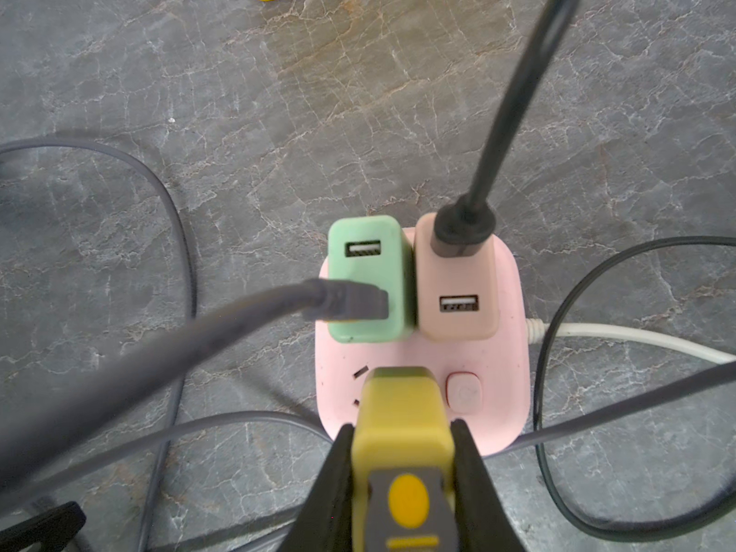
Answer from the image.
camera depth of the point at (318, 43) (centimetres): 21.4
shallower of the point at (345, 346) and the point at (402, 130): point at (345, 346)
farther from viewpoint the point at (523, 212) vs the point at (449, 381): point at (523, 212)
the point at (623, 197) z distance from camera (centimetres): 15.7
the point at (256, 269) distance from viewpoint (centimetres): 19.8
